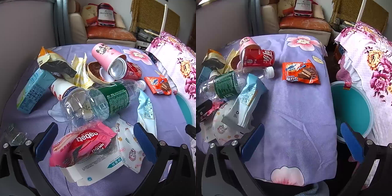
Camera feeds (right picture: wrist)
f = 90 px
Query: How far away does the teal bin seen at 371,111 sit from the point where this was shot (millimetres)? Reply in plain English.
Result: The scene depth at the teal bin seen at 371,111 is 290 millimeters.
Query: Report the longest visible dimension of the orange Ovaltine wrapper seen at 301,73. Give it in millimetres. Reply in plain English.
Result: Taking its longest dimension, the orange Ovaltine wrapper seen at 301,73 measures about 94 millimeters.
Query: Check which of the orange cushion seen at 304,24 and the purple cloth seen at 298,108 is farther from the camera. Reply in plain English.
Result: Of the orange cushion seen at 304,24 and the purple cloth seen at 298,108, the one with the larger depth is the orange cushion.
Query: Can you estimate how far the orange cushion seen at 304,24 is from the teal bin seen at 371,111 (millimetres)? Reply in plain English.
Result: Taking depth into account, the teal bin seen at 371,111 and the orange cushion seen at 304,24 are 1081 millimeters apart.
Query: Which is the far one, the orange Ovaltine wrapper seen at 301,73 or the light blue wrapper seen at 248,99? Reply in plain English.
Result: Comparing the orange Ovaltine wrapper seen at 301,73 with the light blue wrapper seen at 248,99, the object at greater depth is the orange Ovaltine wrapper.
